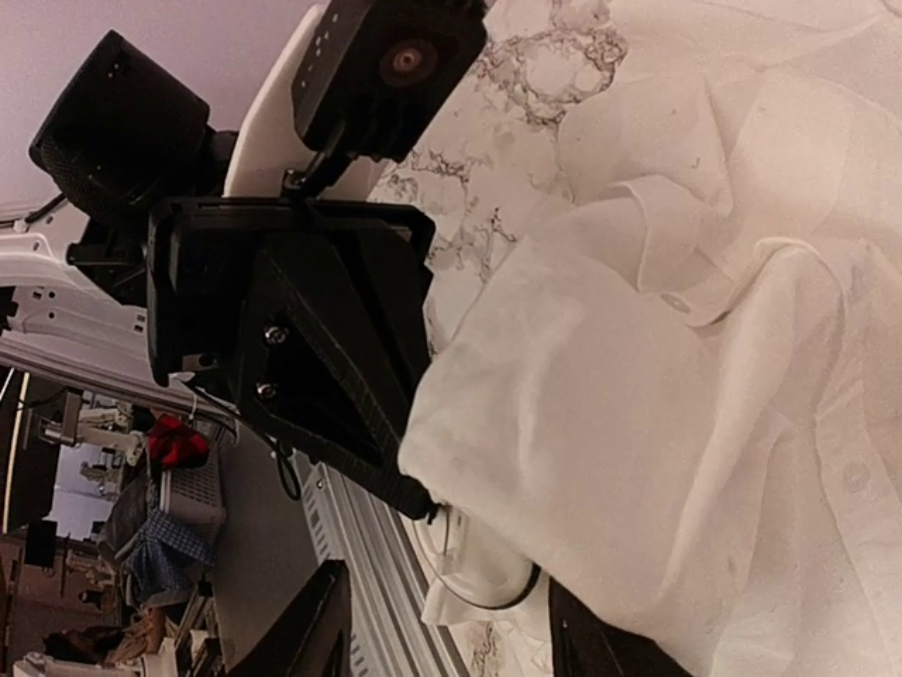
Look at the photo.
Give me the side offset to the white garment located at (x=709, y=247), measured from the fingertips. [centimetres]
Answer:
11.9 centimetres right
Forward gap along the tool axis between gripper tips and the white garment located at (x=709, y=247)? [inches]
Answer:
5.0 inches
